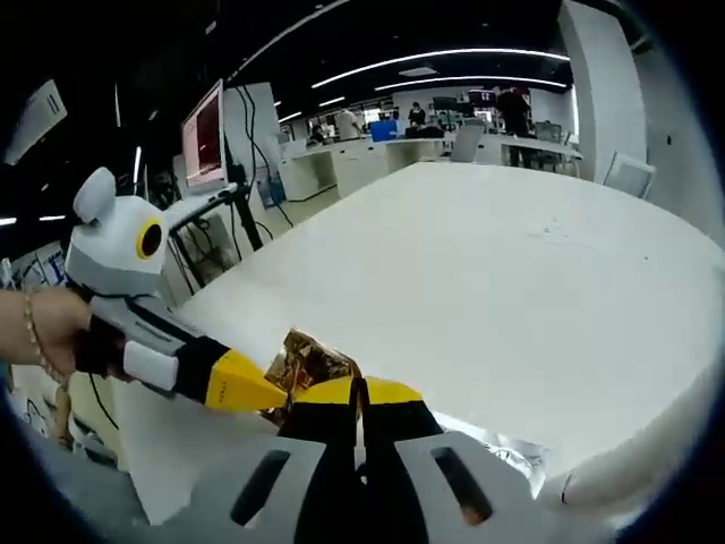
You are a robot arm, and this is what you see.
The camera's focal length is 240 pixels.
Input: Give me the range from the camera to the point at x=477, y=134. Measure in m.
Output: 1.486 metres
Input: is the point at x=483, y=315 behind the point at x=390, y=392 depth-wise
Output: yes
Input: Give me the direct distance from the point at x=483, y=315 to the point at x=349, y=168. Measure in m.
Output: 2.710 metres
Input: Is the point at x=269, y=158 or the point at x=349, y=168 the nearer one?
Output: the point at x=349, y=168
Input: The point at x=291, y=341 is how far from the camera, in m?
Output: 0.139 metres
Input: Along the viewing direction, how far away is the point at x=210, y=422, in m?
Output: 0.154 metres
